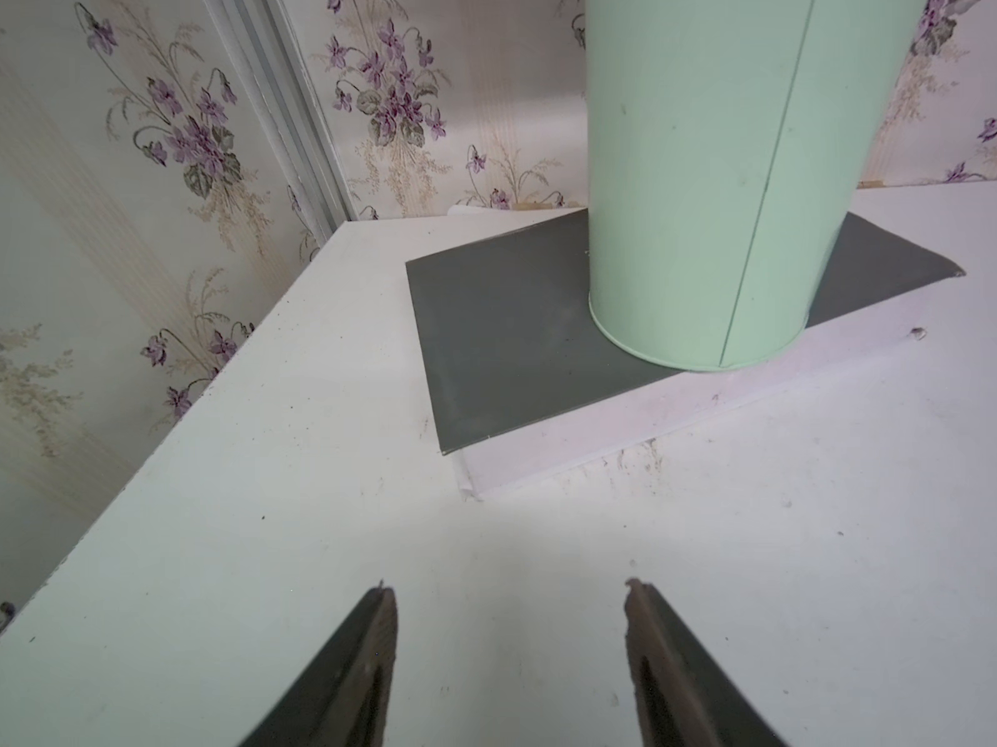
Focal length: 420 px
[request] distance left right from fingers to the dark notebook seen at (522, 360), in centimeters?
[reply] Right by 0.5 cm
[request] tcp to the dark notebook seen at (522, 360) along the approach axis, how far
(Unit: centimeters)
[reply] Approximately 12.7 cm
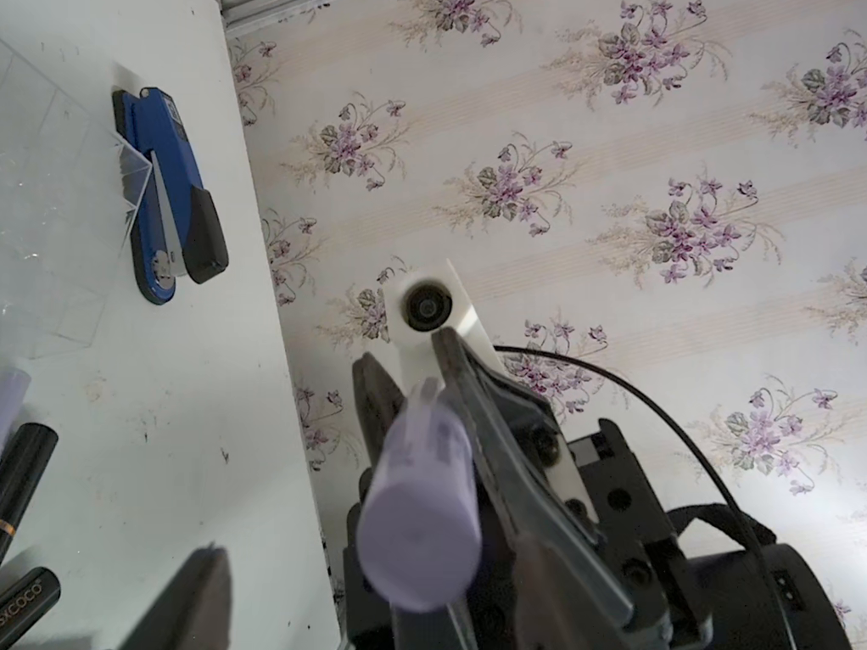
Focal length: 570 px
[request] distance left right from fingers to the blue stapler seen at (176, 236), in centimeters?
[reply] Left by 15.1 cm
[request] tcp to the blue stapler seen at (176, 236) along the approach axis, how far
(Unit: centimeters)
[reply] Approximately 32.4 cm
